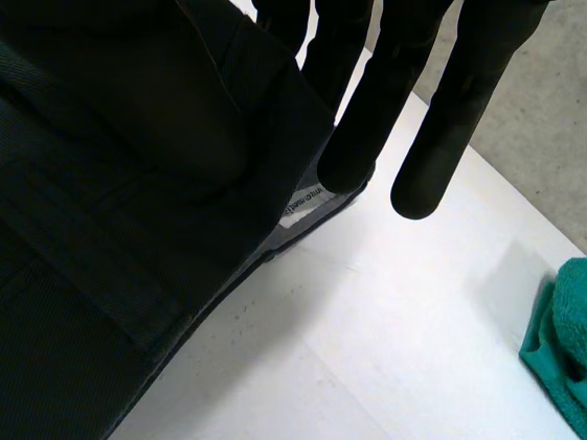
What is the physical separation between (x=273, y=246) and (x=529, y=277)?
31.3 cm

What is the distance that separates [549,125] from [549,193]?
101mm

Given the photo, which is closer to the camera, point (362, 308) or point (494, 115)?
point (362, 308)

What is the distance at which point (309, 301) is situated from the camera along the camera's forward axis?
8.62 inches

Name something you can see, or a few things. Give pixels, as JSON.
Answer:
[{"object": "waistband", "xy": [251, 210]}]

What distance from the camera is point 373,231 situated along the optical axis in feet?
0.98

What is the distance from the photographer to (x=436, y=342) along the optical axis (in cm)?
25.9

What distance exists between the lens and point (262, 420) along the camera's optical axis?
163 millimetres

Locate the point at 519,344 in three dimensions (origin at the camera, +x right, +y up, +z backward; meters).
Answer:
(0.171, -0.094, -0.316)

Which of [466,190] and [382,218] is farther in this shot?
[466,190]

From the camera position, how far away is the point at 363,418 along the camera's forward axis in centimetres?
19.1

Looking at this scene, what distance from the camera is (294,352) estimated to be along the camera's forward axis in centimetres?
19.3

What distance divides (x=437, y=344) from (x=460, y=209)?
0.21 m

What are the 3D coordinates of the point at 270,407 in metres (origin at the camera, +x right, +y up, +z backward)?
(-0.009, -0.076, -0.168)

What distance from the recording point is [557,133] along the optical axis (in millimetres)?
579

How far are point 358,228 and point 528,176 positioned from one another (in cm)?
45.3

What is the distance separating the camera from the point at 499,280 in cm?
36.9

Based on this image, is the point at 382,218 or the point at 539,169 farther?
the point at 539,169
